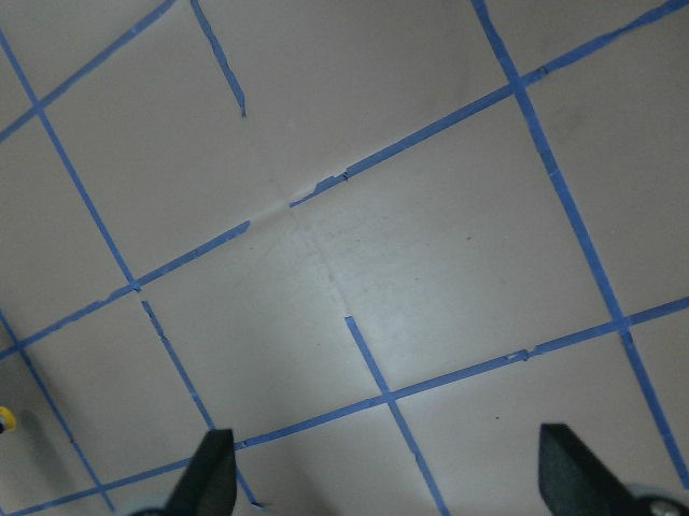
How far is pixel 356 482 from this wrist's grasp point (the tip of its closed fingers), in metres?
0.485

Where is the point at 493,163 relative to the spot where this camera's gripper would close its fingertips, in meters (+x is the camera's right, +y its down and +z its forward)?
(0.125, -0.145, 0.305)

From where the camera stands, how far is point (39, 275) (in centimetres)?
66.3

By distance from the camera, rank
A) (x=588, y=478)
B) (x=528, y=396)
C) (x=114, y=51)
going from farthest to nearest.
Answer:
1. (x=114, y=51)
2. (x=528, y=396)
3. (x=588, y=478)

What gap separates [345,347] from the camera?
557 mm

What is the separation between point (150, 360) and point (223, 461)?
0.562 meters

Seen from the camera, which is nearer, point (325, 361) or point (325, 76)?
point (325, 76)

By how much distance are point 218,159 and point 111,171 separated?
14.4 cm

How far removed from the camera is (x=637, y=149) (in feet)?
1.406

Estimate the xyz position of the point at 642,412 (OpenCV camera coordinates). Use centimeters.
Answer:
(28.5, 14.9, 48.2)

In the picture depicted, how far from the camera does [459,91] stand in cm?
45.8

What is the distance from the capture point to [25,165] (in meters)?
0.624

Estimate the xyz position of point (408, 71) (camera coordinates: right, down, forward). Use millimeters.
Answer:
(58, -174, 467)

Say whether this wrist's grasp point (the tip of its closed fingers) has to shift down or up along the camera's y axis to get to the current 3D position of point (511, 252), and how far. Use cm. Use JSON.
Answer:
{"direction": "up", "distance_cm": 6.3}

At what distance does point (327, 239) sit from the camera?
53.1 centimetres

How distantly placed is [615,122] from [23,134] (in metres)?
0.656

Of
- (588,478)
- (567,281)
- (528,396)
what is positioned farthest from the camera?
(528,396)

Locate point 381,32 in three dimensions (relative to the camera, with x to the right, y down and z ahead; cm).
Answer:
(3.2, -21.0, 46.5)

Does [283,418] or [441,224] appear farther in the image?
[283,418]

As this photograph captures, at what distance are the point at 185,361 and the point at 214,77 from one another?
34.1 cm

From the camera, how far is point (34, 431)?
743mm

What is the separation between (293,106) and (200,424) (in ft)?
1.361

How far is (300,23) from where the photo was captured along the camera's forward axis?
484mm

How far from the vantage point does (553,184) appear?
1.491 ft

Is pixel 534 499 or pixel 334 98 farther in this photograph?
pixel 534 499

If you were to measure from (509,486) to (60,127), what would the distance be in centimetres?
65.8

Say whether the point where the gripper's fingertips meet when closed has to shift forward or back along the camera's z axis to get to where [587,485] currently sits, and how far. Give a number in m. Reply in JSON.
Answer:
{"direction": "back", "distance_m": 0.045}
